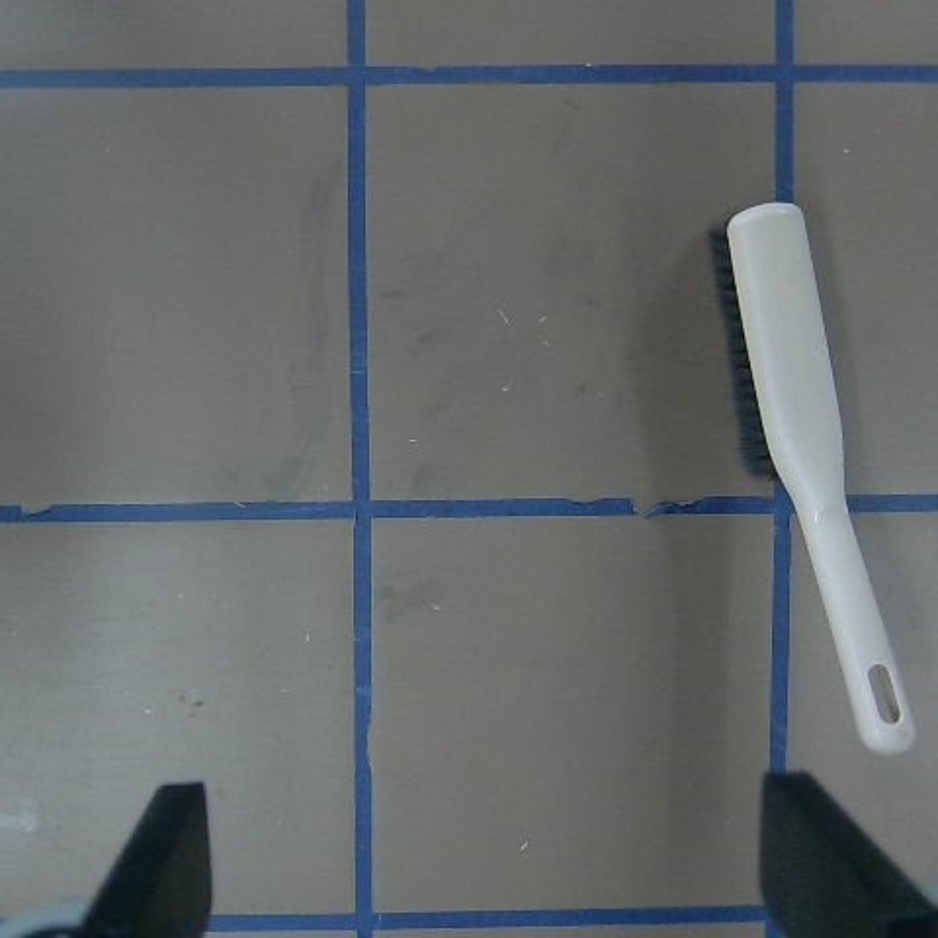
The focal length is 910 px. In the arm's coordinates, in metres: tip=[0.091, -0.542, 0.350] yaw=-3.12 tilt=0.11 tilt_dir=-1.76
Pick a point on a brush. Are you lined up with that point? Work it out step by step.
Brush: at (765, 272)
Where the gripper would land: (424, 580)
Gap right in the picture ≈ 0.175 m
Gap up in the picture ≈ 0.156 m
Picture right, in the arm's axes = (cos(yaw), sin(yaw)) = (cos(-3.12), sin(-3.12)) = (-1.000, -0.022)
Picture up, in the arm's axes = (-sin(yaw), cos(yaw)) = (0.022, -1.000)
Move = gap right × picture right + gap up × picture up = 0.175 × (-1.000, -0.022) + 0.156 × (0.022, -1.000) = (-0.172, -0.160) m
Goal = tip + move = (0.091, -0.542) + (-0.172, -0.160) = (-0.081, -0.702) m
Distance to move = √((-0.172)² + (-0.160)²) = 0.235 m
Lined up (within 0.02 m)? 0.235 ≥ 0.02, so no
